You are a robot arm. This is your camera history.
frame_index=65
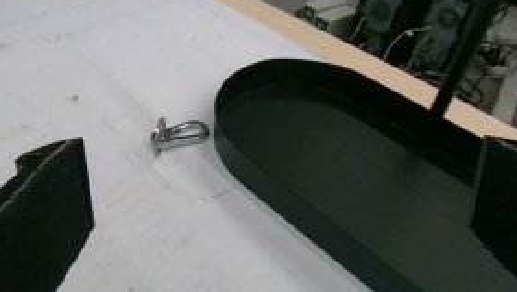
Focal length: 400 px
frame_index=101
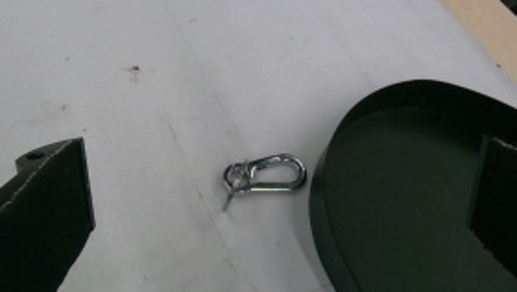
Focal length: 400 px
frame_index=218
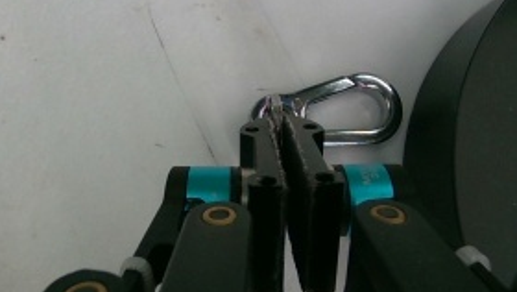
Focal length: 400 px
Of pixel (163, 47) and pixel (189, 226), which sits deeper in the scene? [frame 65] Pixel (163, 47)
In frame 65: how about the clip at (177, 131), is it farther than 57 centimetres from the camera No
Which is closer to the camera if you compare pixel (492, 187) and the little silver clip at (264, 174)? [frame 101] Pixel (492, 187)
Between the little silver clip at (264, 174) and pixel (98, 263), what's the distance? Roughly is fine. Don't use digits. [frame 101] Ten centimetres
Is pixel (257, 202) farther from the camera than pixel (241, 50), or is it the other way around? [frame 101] Pixel (241, 50)
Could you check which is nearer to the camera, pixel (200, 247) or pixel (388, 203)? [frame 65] Pixel (200, 247)
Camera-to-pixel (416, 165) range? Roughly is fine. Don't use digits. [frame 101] Twenty-five centimetres
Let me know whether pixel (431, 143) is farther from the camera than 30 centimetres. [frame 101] No
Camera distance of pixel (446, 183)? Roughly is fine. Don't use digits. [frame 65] Thirty-two centimetres
